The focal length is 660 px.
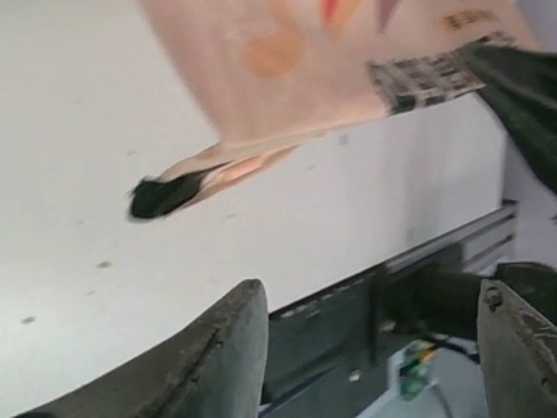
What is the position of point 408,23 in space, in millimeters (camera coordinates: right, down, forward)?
(52, -75, 259)

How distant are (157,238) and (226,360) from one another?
0.24 meters

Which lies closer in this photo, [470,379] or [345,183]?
[345,183]

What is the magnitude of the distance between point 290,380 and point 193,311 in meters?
0.12

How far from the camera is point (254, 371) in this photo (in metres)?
0.13

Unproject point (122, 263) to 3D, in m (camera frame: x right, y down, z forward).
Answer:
(-0.072, 0.026, 0.326)

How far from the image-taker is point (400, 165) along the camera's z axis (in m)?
0.56

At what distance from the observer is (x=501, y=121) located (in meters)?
0.30

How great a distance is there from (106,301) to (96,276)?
0.01 meters

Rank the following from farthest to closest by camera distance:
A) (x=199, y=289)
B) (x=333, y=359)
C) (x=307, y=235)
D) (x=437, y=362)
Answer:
(x=437, y=362) > (x=333, y=359) > (x=307, y=235) > (x=199, y=289)

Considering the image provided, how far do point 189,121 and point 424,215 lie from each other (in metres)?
0.33

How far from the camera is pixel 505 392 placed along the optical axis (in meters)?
0.11

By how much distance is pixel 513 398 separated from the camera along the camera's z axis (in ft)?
0.33

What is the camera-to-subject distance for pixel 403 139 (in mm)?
555

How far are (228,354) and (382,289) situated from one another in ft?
1.48

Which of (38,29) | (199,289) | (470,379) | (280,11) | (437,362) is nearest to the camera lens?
(280,11)

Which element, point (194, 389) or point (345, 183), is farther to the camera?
point (345, 183)

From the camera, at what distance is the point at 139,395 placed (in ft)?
0.28

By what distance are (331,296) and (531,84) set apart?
0.804 ft

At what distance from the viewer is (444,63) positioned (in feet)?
0.90

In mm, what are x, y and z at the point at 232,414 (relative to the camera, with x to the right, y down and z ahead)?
(-7, 34, 111)

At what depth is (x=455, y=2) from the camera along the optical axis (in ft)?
0.99

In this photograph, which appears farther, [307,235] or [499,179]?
[499,179]
